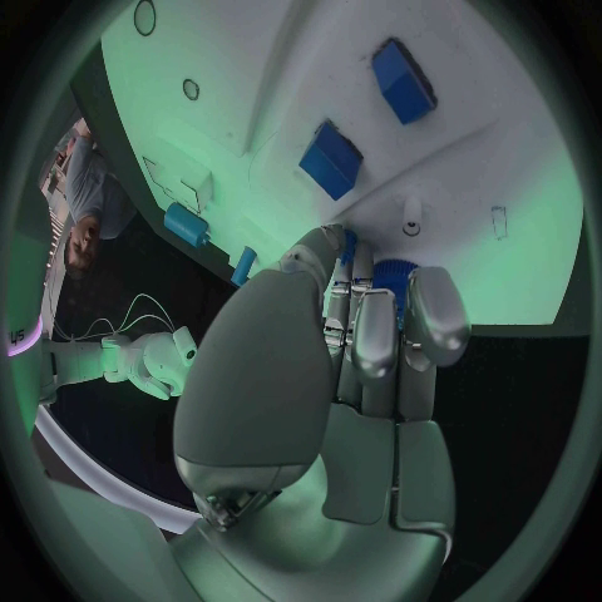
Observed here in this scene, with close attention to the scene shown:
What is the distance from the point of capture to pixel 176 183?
0.117m

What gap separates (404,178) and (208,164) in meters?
0.142

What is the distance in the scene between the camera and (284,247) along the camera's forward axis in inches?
6.92

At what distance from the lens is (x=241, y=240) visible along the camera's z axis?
7.40 inches

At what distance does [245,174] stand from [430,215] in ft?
0.408

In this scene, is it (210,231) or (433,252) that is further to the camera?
(210,231)

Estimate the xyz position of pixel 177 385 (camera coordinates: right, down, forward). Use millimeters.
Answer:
(-236, 127, 254)

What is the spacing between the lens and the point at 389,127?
4.6cm

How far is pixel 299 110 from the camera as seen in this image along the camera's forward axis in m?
0.056

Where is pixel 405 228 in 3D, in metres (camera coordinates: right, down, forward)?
(0.052, -0.029, 0.074)

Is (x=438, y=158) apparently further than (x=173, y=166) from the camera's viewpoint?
No

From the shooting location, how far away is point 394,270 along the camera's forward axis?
115 mm

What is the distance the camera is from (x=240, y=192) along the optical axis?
0.130 metres

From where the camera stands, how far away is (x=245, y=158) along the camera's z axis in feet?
0.317

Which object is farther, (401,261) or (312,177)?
(401,261)

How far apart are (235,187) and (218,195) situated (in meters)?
0.031

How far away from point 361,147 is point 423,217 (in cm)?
4.8

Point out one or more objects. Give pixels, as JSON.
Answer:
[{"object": "board", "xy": [502, 188]}]
